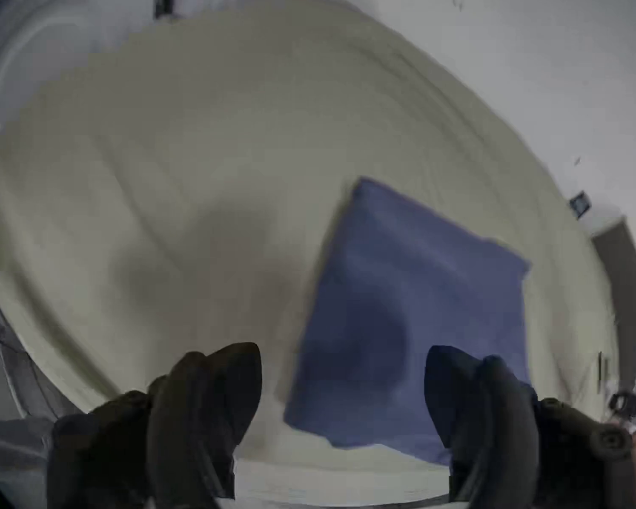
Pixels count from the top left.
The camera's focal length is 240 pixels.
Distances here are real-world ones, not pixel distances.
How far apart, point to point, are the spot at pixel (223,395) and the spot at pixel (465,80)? 1191 mm
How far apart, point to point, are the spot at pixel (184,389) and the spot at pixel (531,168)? 819 mm
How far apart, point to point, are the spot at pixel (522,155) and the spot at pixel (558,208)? 202 mm
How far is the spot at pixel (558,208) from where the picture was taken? 469 mm
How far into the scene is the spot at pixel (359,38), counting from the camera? 380 mm
